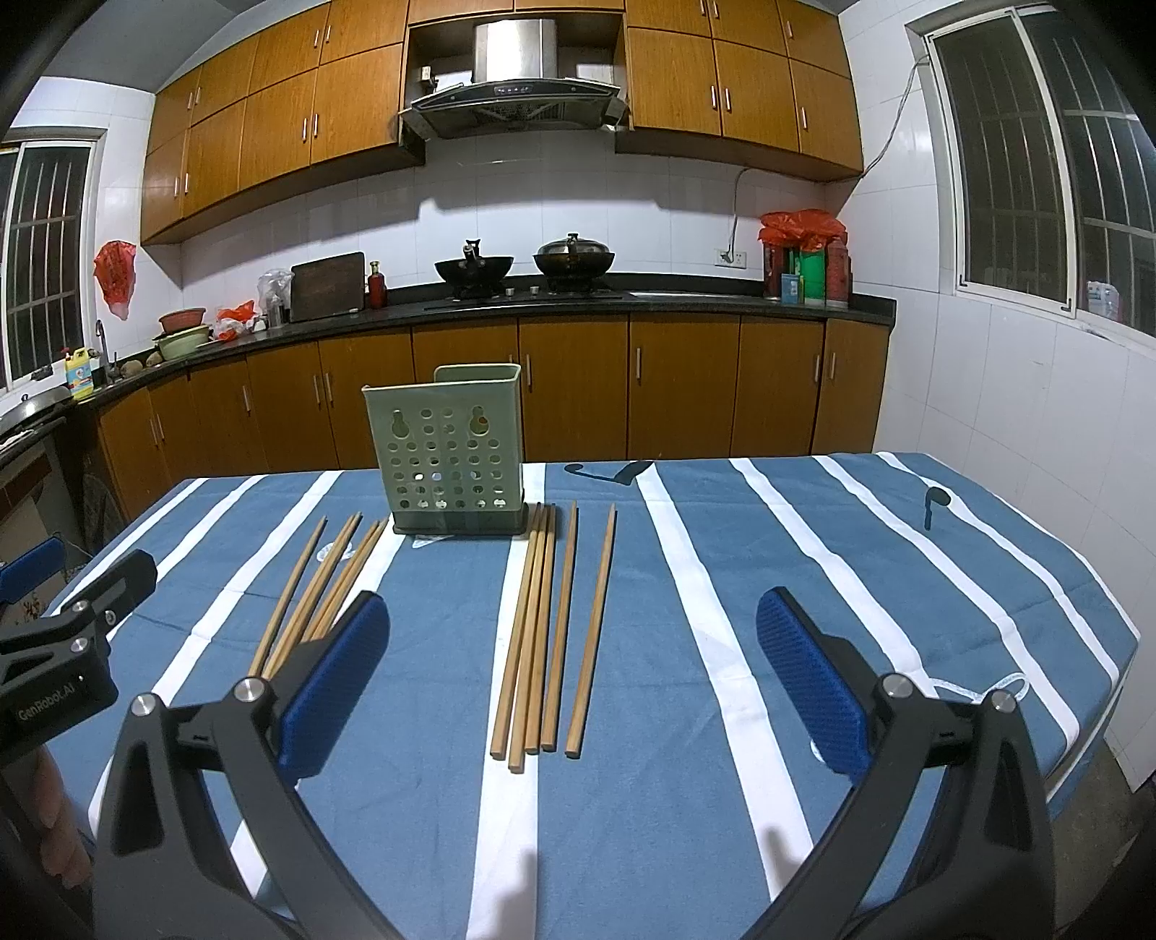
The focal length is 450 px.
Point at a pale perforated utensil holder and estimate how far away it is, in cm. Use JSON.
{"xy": [447, 439], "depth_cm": 36.0}
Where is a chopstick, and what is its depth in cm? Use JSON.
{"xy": [576, 732], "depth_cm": 21.1}
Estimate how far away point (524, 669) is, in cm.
25.4
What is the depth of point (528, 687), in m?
0.242
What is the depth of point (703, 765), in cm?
18.8
